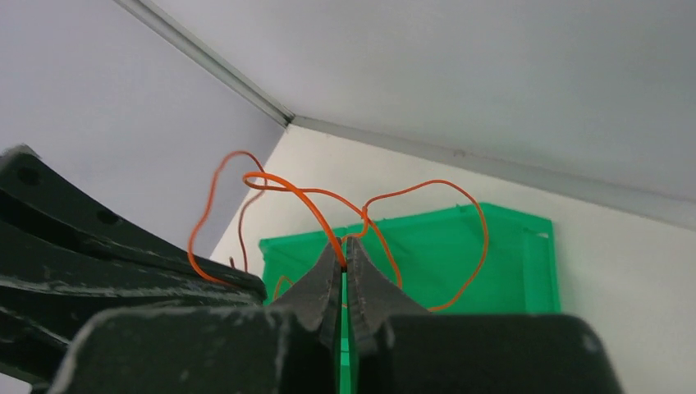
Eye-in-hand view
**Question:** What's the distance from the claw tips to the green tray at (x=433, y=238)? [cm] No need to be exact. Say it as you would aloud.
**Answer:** twenty centimetres

